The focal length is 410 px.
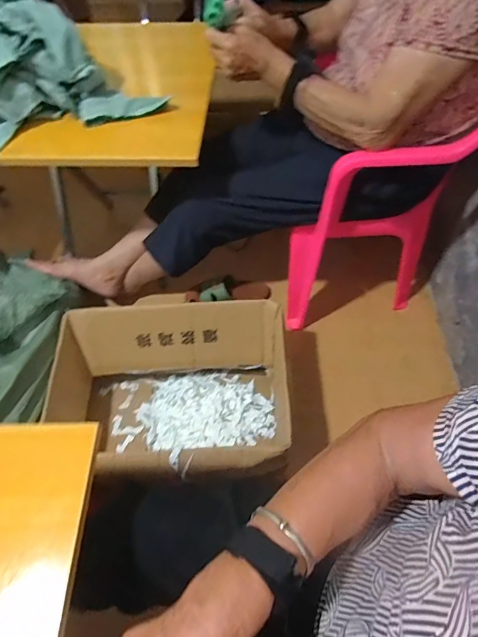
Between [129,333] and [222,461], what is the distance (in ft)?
1.149

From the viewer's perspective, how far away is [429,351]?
1.003m

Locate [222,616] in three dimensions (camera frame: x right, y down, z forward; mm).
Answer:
(-11, 207, 283)

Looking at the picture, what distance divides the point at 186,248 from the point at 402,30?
1.791 feet

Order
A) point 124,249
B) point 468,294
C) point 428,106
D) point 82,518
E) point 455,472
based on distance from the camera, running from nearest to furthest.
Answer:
point 455,472, point 82,518, point 428,106, point 468,294, point 124,249

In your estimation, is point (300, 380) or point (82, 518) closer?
point (82, 518)

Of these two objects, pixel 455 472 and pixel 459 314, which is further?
pixel 459 314

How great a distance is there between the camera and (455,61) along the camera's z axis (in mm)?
585

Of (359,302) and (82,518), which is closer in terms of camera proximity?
(82,518)

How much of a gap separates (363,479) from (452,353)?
750 millimetres

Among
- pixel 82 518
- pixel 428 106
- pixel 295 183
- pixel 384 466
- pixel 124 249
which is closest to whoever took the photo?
pixel 384 466

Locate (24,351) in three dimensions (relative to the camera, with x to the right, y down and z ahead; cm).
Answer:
(-42.7, 6.6, 81.0)

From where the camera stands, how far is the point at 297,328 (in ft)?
3.542

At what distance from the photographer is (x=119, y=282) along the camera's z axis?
1020mm

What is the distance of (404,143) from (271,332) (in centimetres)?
42.8

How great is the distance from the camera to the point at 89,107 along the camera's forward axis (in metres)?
0.784

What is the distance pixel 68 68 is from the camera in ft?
2.382

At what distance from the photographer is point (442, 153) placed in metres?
0.673

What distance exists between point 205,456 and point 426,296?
0.732 metres

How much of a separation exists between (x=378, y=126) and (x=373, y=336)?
535mm

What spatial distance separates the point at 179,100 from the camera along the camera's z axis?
0.884 meters

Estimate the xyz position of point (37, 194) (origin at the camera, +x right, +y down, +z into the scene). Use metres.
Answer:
(-0.679, -0.421, 1.373)

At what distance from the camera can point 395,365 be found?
1006mm
